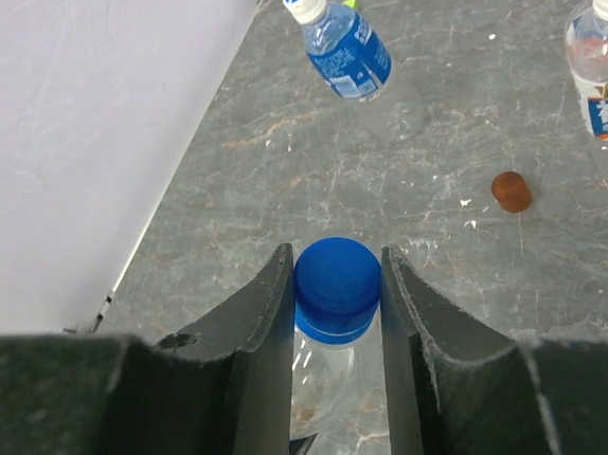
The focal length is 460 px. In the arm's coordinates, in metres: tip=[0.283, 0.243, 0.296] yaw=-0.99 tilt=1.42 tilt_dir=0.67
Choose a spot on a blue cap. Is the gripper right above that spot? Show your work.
Blue cap: pixel (336, 269)
Going straight down, the gripper lands at: (340, 253)
Gap right in the picture ≈ 0.006 m
Gap up in the picture ≈ -0.010 m
Picture right, in the arm's axes = (cos(yaw), sin(yaw)) = (cos(-0.99), sin(-0.99)) = (0.549, -0.836)
Picture up, in the arm's axes = (-sin(yaw), cos(yaw)) = (0.836, 0.549)
Move = gap right * picture right + gap up * picture up = 0.006 * (0.549, -0.836) + (-0.010) * (0.836, 0.549) = (-0.005, -0.011) m
New position = tip + move = (0.283, 0.243) + (-0.005, -0.011) = (0.278, 0.232) m
Length of the move = sqrt((-0.005)^2 + (-0.011)^2) = 0.012 m
Lined up (within 0.02 m)? 0.012 < 0.02, so yes
